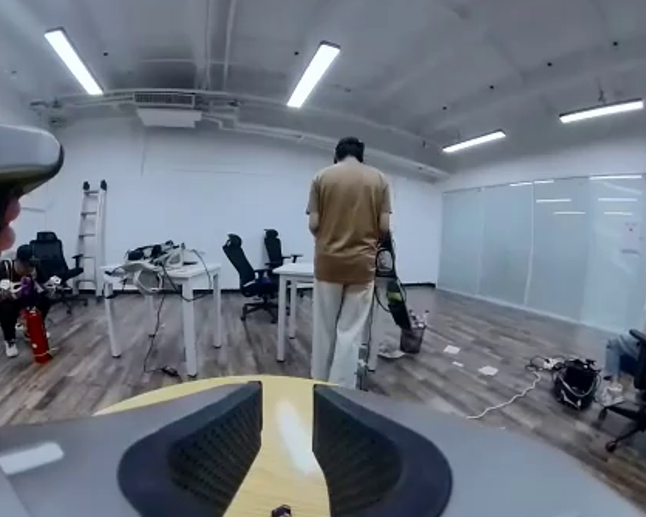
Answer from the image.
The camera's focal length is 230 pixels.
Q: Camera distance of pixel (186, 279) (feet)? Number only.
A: 4.0
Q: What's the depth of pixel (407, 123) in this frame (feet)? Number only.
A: 11.8
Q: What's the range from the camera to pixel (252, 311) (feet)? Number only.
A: 8.3
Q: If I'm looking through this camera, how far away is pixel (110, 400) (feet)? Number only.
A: 2.8
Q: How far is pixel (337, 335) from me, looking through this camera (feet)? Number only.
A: 4.2
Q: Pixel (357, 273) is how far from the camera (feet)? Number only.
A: 4.0
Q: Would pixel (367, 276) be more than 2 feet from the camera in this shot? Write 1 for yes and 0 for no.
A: 1
